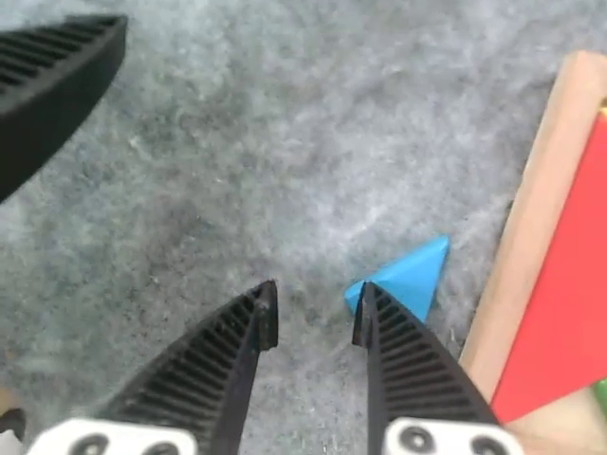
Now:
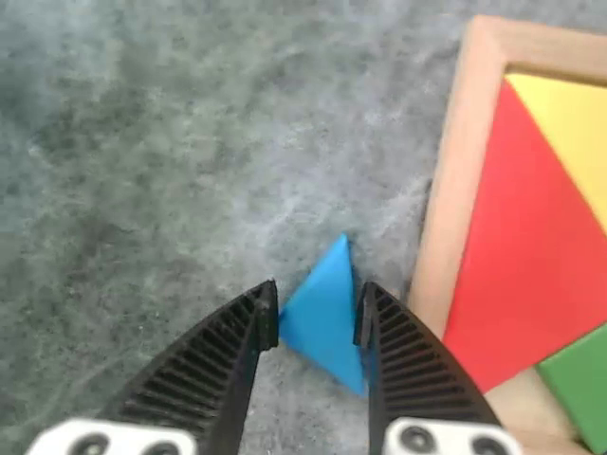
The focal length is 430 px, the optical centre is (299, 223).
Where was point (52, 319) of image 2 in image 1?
[130, 305]
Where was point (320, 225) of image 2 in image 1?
[399, 235]
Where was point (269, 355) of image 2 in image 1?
[337, 356]
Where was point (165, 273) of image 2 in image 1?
[247, 269]
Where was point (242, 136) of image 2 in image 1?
[336, 145]
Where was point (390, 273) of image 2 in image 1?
[466, 284]
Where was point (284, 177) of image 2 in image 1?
[371, 187]
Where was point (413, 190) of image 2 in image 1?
[494, 208]
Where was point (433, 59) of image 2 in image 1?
[528, 88]
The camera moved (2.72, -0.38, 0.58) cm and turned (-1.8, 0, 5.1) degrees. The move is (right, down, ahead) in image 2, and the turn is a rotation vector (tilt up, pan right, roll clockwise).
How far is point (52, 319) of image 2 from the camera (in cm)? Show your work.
Same point in image 1: (130, 305)
Lens distortion: small
Corrected for the turn = (130, 305) rotated by (1.8, 0, -5.1) degrees = (138, 306)
Disparity in x = 138 - 52 = 86 px
Pixels from centre = 138 - 299 = -161 px
Depth = (focal length * move right - pixels from centre * move ahead) / disparity = (430 * 2.72 - (-161) * 0.58) / 86 = (1169.6 - (-93.38)) / 86 = 1262.98 / 86 = 14.7 cm
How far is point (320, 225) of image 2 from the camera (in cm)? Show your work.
Same point in image 1: (399, 235)
Lens distortion: small
Corrected for the turn = (399, 235) rotated by (1.8, 0, -5.1) degrees = (399, 213)
Disparity in x = 399 - 320 = 79 px
Pixels from centre = 399 - 299 = 100 px
Depth = (focal length * move right - pixels from centre * move ahead) / disparity = (430 * 2.72 - 100 * 0.58) / 79 = (1169.6 - 58) / 79 = 1111.6 / 79 = 14.1 cm
